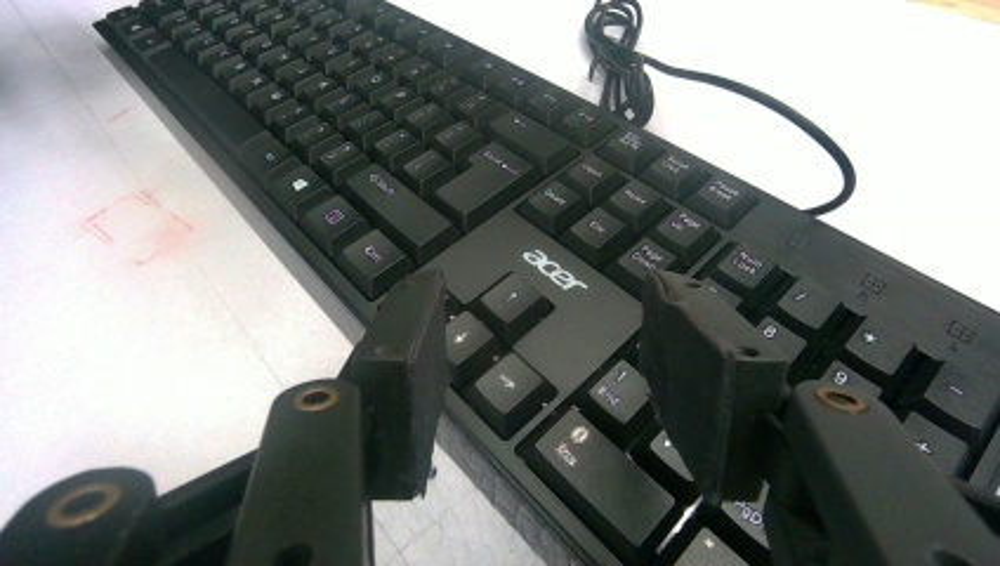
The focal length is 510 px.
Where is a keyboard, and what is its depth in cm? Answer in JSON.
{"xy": [418, 159], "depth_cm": 18.9}
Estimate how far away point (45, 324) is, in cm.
17.7
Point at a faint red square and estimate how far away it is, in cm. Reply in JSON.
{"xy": [133, 225], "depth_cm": 20.6}
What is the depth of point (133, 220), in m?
0.208
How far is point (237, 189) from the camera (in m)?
0.215
